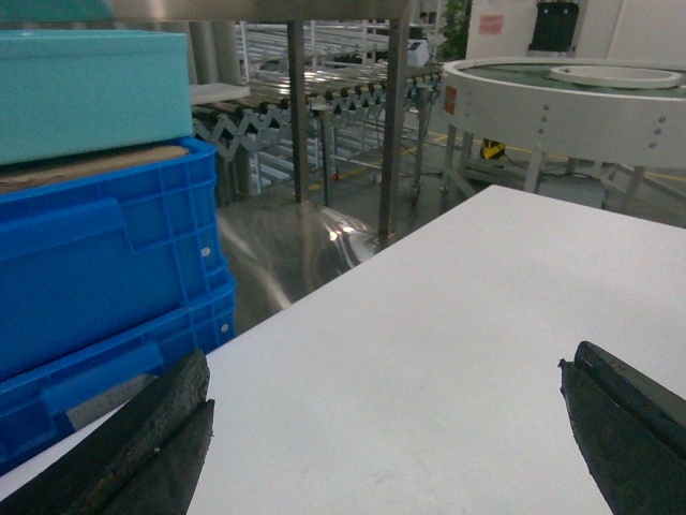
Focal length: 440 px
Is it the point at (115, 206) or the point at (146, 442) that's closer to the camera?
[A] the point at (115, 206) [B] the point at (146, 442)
B
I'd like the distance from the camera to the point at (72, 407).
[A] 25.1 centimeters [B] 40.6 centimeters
B
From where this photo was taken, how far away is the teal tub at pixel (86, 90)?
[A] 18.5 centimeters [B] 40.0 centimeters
B
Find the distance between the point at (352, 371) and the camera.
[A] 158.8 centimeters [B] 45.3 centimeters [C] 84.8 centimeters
B
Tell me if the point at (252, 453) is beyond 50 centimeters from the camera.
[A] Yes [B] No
B
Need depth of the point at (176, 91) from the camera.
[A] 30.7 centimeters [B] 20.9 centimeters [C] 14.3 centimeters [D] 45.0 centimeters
D
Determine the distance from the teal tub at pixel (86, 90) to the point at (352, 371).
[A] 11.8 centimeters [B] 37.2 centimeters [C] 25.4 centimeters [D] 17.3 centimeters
B
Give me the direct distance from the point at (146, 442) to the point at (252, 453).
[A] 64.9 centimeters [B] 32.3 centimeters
B
